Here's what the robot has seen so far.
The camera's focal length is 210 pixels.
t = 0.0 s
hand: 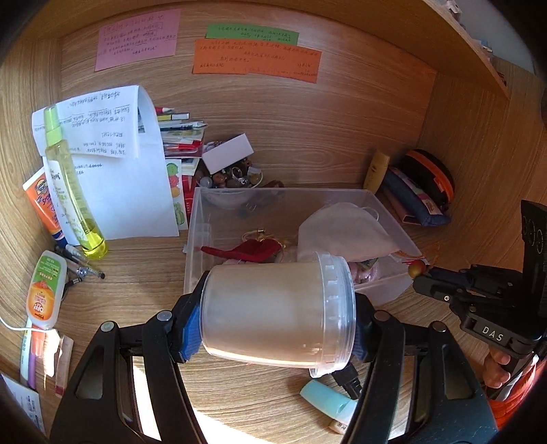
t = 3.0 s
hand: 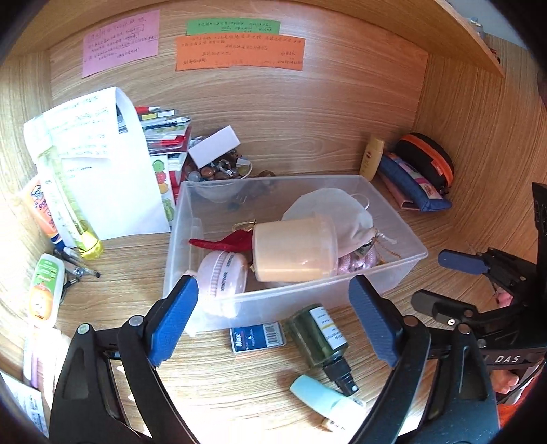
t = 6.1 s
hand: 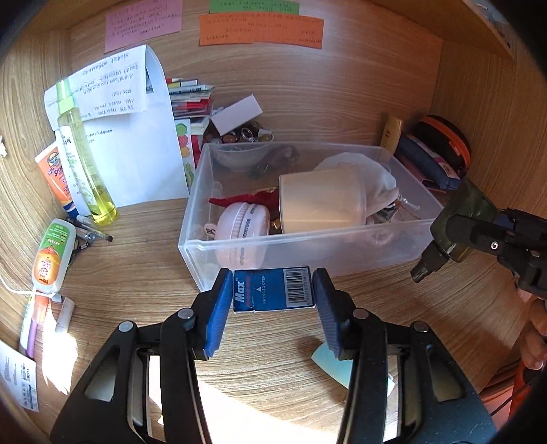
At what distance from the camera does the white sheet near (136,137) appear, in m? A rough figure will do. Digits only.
0.21

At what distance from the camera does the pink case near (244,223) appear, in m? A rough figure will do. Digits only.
0.16

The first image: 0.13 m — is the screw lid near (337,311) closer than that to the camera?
yes

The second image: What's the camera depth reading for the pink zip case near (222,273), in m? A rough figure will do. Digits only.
0.16

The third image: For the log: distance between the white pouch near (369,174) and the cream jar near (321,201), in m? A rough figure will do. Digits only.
0.09

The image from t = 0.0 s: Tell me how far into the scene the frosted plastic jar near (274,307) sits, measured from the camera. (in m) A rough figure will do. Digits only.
0.08

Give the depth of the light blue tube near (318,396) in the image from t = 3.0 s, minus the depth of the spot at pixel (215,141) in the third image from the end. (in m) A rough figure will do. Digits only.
-0.21

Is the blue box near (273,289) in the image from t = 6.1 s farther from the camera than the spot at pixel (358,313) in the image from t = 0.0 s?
yes

